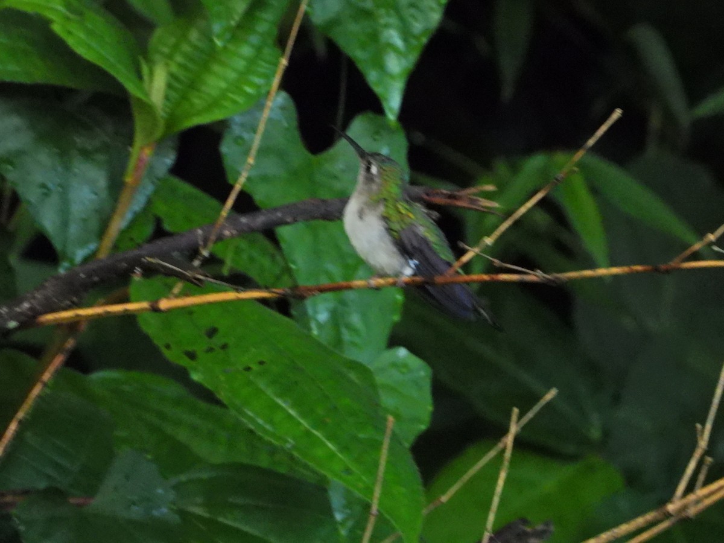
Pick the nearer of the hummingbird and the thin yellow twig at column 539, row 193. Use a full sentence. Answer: Between the hummingbird and the thin yellow twig at column 539, row 193, the one closer to the camera is the thin yellow twig.
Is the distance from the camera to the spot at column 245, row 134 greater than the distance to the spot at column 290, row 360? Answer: Yes.
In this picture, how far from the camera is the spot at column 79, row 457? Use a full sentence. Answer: From where the picture was taken, the spot at column 79, row 457 is about 43.5 cm away.
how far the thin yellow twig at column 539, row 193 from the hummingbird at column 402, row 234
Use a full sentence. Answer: The distance of the thin yellow twig at column 539, row 193 from the hummingbird at column 402, row 234 is about 11.0 cm.
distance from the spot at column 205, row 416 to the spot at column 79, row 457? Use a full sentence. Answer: The spot at column 205, row 416 and the spot at column 79, row 457 are 5.8 cm apart.
